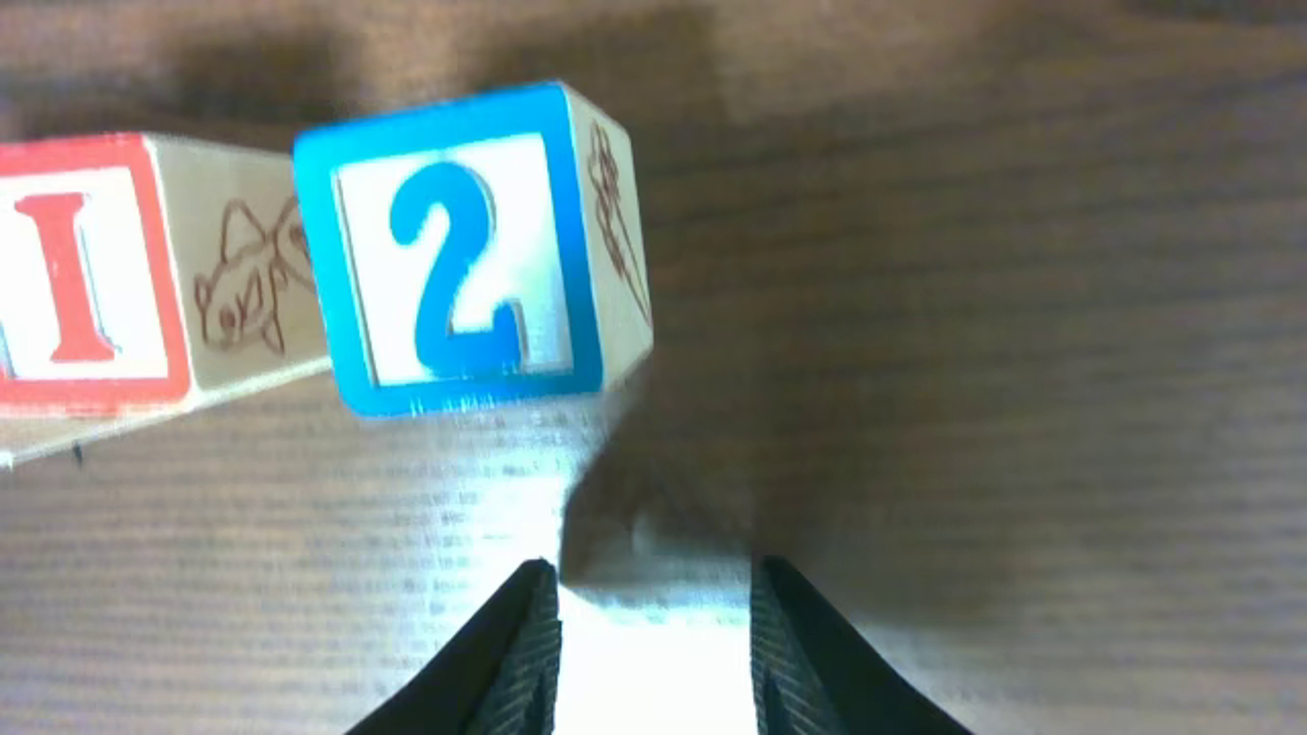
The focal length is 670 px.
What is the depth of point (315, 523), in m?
0.109
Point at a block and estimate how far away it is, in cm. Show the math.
Position in the image: (470, 205)
Endpoints: (453, 103), (503, 403)
Size in pixels = √((503 - 453)² + (403 - 103)²) = 304 px
Actual size ≈ 2.9 cm
Distance from the camera = focal length · actual size / size in pixels = 670 · 2.9 / 304 = 6.4 cm
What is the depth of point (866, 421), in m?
0.090
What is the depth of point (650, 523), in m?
0.099
